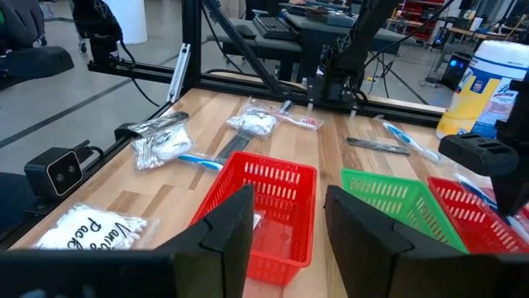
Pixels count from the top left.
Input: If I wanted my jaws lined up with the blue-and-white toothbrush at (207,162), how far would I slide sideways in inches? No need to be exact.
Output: left 4 inches
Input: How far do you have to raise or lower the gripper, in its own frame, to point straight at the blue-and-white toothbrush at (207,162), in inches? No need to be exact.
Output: down 4 inches
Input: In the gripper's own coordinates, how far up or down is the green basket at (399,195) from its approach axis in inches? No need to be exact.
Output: down 5 inches
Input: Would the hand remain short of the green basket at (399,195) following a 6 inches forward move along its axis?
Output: yes
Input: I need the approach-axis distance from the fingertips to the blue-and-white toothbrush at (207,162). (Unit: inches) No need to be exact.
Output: 11 inches
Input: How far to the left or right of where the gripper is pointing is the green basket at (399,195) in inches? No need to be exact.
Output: right 7 inches
